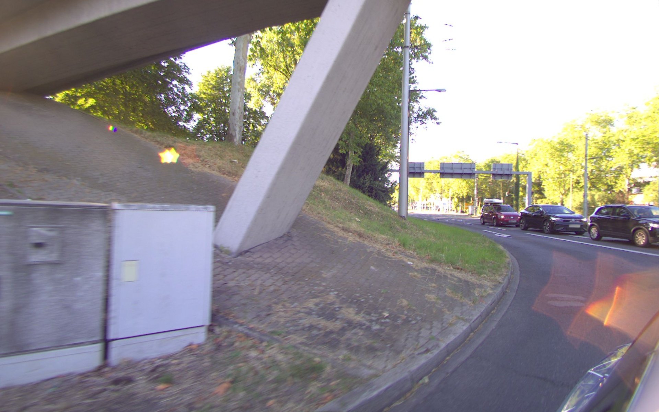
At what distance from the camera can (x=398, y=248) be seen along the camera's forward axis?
6838 millimetres

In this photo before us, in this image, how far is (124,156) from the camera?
7.48 m

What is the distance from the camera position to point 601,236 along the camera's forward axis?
48.5 ft

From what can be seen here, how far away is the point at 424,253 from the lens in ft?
22.3

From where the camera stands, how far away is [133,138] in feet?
29.2

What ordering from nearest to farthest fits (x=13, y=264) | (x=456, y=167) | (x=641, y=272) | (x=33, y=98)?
(x=13, y=264)
(x=641, y=272)
(x=33, y=98)
(x=456, y=167)

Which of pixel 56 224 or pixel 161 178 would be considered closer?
pixel 56 224

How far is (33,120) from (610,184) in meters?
97.3

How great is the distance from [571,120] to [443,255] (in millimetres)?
83072

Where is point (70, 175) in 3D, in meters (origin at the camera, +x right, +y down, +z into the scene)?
(-4.38, -0.45, 5.87)

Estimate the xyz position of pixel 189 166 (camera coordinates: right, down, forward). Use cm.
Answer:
(-322, -82, 808)

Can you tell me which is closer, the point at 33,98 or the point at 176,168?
the point at 176,168

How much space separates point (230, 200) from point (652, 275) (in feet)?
28.1

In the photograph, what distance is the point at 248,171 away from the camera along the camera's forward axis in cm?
495

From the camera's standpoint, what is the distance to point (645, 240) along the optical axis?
41.0 ft

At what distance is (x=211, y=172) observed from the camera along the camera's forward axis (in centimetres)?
809

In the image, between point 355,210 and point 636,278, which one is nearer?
point 636,278

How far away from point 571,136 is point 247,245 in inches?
3273

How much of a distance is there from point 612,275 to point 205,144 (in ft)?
34.8

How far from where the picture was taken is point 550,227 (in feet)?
60.1

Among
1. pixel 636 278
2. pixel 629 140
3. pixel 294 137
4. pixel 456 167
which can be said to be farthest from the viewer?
pixel 629 140

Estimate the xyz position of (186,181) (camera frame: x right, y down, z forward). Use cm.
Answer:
(-290, -41, 711)

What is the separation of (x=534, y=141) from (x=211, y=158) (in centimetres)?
8884
